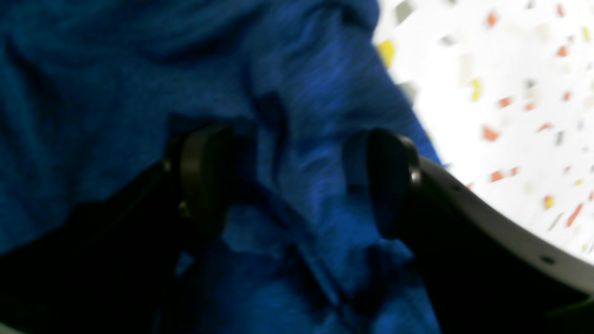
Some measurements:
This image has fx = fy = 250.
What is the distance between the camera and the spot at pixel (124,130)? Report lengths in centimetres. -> Roughly 9.2 cm
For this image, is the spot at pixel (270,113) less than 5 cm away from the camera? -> No
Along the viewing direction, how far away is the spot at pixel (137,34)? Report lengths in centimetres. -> Roughly 8.6 cm
